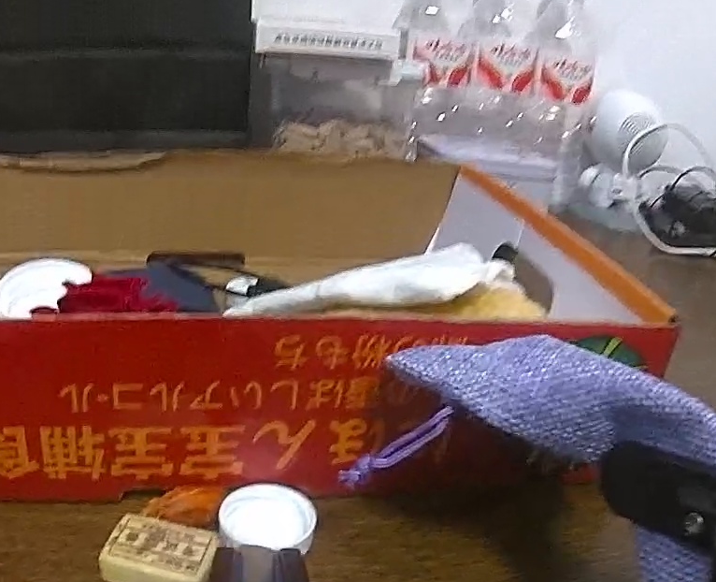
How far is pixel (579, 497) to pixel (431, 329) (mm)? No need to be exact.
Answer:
97 millimeters
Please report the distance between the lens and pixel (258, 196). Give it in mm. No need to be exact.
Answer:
410 millimeters
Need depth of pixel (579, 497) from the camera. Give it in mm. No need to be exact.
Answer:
245 millimeters
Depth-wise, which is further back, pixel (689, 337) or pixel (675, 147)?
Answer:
pixel (675, 147)
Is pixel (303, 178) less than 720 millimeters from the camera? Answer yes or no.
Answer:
yes
